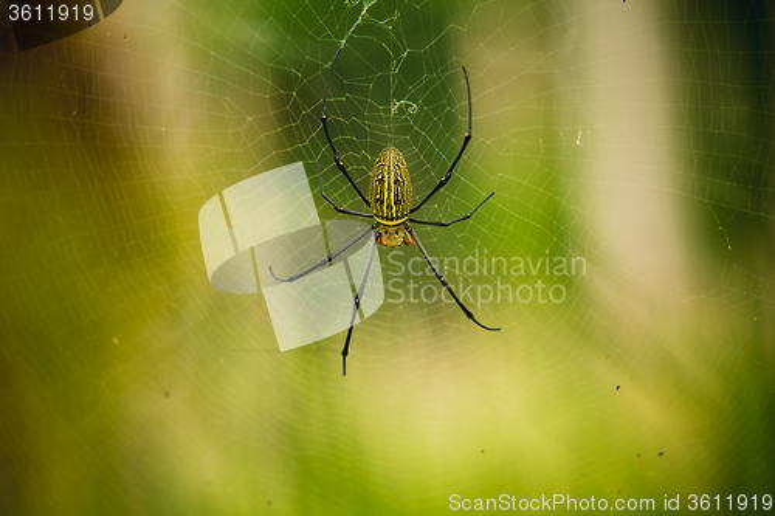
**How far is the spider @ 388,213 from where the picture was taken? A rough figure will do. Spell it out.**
twenty-three centimetres

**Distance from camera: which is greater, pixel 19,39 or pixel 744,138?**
pixel 744,138

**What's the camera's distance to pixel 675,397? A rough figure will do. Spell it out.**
thirty centimetres

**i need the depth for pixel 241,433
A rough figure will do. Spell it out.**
twenty-nine centimetres

